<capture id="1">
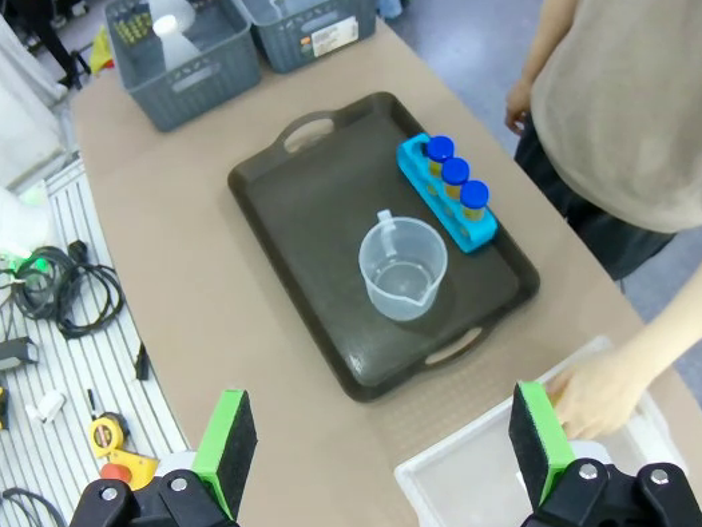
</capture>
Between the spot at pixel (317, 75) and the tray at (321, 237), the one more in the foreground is the tray at (321, 237).
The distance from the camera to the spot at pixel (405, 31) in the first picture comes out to 2000 mm.
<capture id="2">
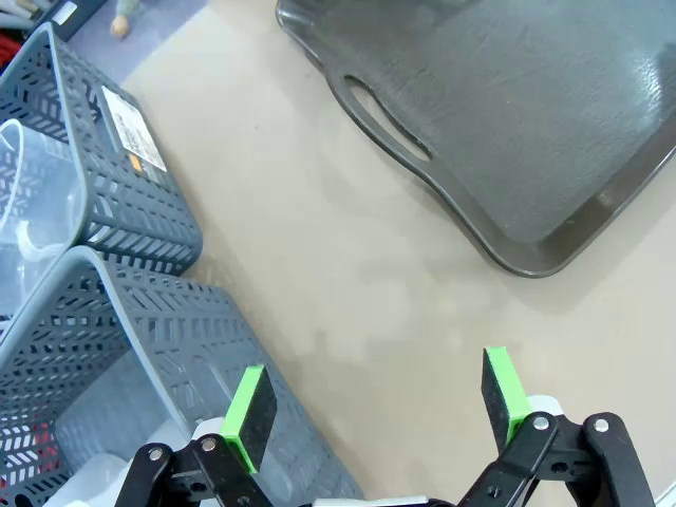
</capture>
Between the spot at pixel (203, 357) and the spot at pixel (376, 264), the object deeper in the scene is the spot at pixel (376, 264).
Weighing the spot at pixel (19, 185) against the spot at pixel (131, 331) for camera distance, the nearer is the spot at pixel (131, 331).
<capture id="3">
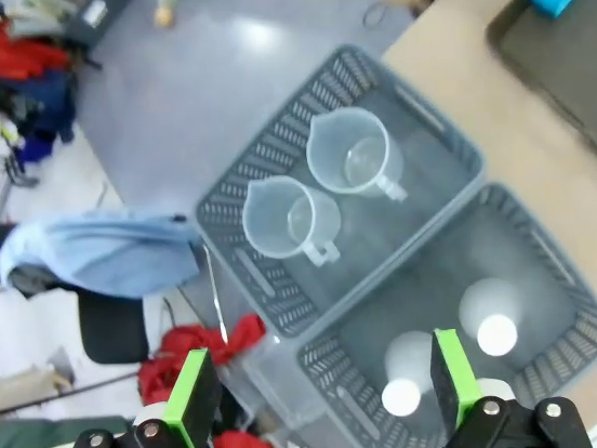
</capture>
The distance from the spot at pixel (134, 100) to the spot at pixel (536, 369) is 2224 mm.
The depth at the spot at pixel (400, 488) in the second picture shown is 229 mm.
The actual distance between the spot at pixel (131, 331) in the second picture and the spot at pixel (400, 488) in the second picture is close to 202 mm.
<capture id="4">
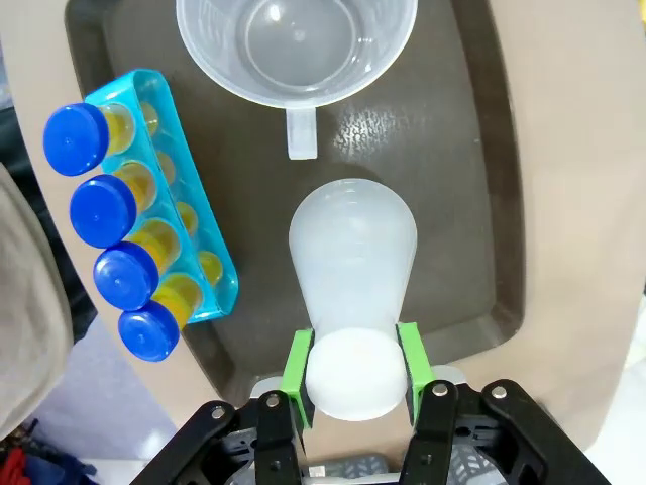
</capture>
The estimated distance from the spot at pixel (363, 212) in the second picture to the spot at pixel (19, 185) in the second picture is 239 mm.
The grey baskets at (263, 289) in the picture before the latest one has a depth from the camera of 490 mm.
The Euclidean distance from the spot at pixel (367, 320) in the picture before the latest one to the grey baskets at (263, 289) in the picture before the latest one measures 150 mm.
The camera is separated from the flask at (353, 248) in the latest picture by 178 mm.
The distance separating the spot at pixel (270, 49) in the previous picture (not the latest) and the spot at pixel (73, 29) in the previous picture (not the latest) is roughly 1459 mm.
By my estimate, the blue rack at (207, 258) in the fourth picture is 246 mm from the camera.
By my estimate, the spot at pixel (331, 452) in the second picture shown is 237 mm from the camera.
